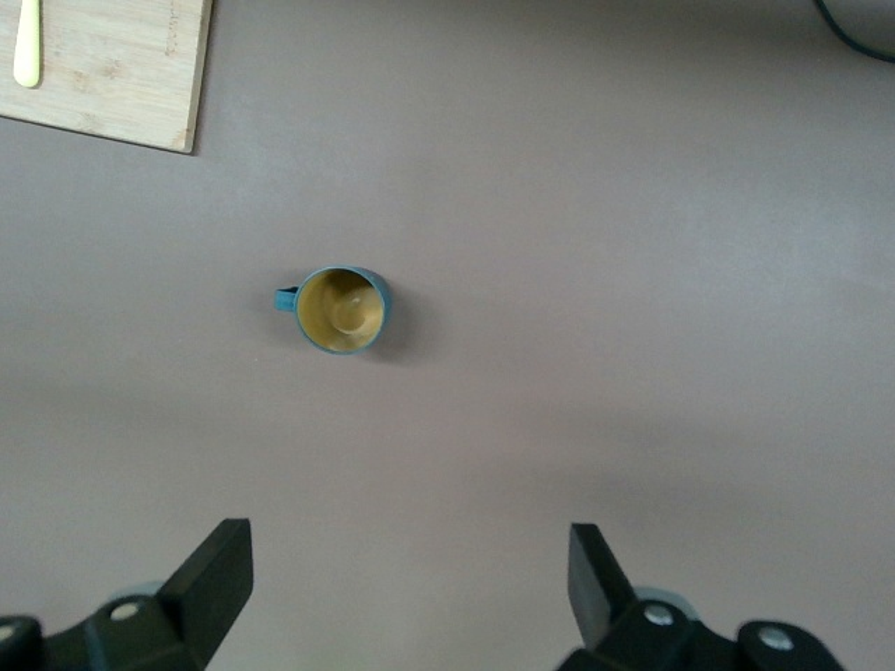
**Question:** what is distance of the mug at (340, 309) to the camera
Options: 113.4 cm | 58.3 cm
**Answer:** 58.3 cm

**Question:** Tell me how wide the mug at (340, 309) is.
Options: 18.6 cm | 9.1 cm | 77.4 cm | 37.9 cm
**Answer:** 9.1 cm

